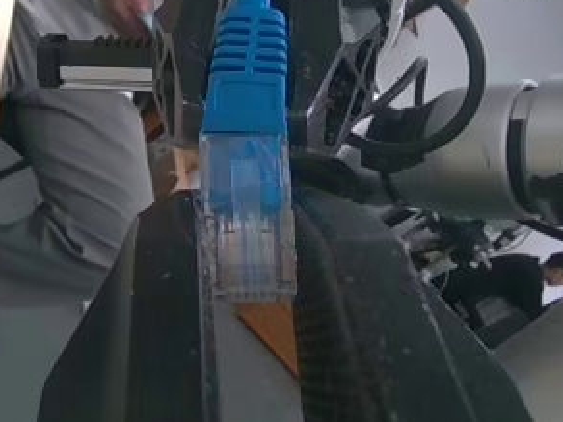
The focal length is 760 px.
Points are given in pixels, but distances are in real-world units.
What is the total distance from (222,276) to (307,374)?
0.015 m

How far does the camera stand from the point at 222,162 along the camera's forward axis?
0.097 meters

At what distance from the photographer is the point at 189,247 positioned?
0.084m

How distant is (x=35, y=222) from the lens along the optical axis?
115.1cm

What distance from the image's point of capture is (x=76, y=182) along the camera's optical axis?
3.682 ft

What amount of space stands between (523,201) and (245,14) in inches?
10.30

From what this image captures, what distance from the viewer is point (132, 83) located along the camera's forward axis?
0.674ft

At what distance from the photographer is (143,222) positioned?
8.9 cm

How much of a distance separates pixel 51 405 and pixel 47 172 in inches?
44.13

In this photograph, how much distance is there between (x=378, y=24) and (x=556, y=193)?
0.611ft

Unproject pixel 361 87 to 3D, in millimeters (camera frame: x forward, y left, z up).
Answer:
(175, -18, 28)

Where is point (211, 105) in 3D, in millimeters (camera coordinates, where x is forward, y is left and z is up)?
(102, 10, 14)

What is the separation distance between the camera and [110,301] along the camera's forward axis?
0.248 ft

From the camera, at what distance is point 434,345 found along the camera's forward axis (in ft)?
0.232

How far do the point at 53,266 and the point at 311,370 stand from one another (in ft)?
3.728

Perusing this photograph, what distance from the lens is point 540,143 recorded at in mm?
336

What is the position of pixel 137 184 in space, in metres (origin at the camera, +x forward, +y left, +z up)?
(1.161, 0.224, 0.042)
